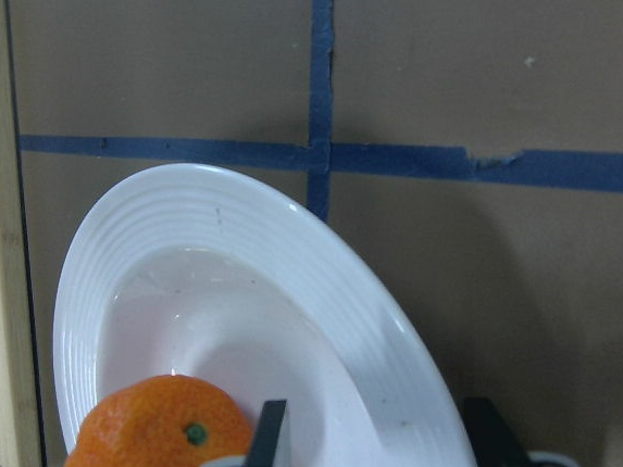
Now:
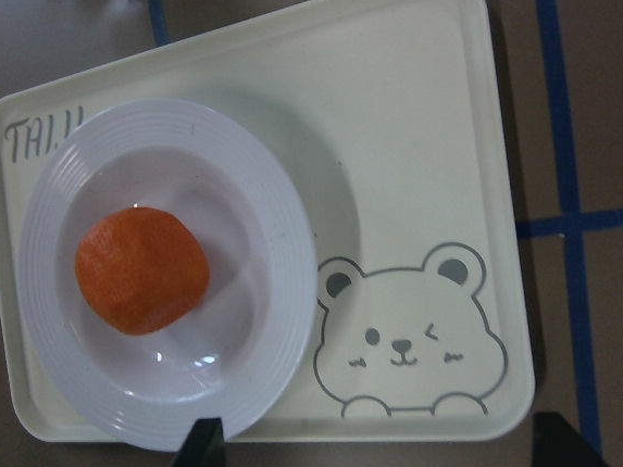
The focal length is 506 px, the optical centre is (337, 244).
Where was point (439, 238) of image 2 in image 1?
out of view
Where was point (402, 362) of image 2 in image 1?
out of view
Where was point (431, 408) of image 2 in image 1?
out of view
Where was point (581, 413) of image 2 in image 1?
out of view
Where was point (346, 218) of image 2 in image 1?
out of view
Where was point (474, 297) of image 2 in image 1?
out of view
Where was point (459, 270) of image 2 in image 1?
out of view
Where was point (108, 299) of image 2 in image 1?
out of view
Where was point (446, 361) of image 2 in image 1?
out of view
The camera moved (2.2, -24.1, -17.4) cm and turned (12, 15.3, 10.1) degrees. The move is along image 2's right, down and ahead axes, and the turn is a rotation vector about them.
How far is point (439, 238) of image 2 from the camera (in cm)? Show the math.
Match in image 1: out of view, so can't triangulate
Depth ≈ 28.8 cm
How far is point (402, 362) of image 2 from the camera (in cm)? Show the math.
Match in image 1: out of view, so can't triangulate
Depth ≈ 29.8 cm
